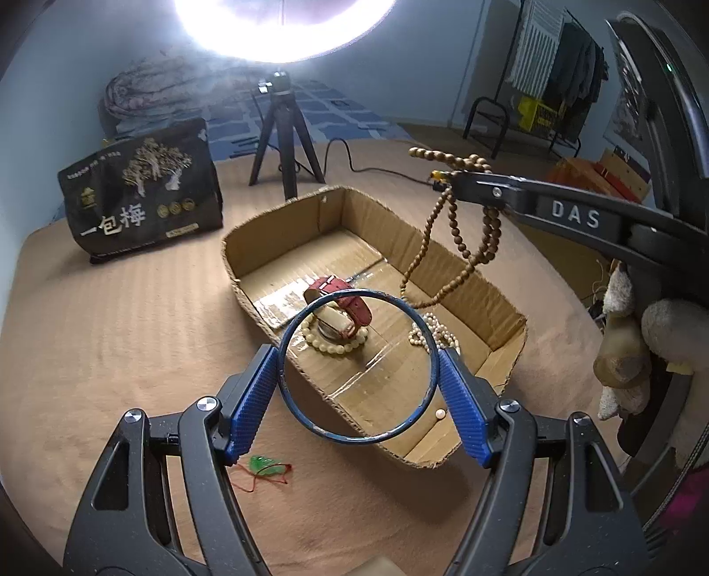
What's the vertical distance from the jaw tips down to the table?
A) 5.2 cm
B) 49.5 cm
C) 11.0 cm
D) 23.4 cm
C
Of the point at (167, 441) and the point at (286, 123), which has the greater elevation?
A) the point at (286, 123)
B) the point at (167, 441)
B
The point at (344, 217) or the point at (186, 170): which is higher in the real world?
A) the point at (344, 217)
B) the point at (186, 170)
B
